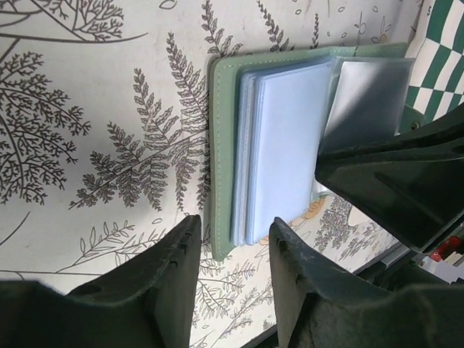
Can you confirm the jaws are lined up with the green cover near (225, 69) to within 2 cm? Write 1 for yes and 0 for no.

0

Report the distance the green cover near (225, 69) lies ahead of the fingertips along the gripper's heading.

Looks like 50 mm.

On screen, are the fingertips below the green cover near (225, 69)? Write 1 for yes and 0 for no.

1.

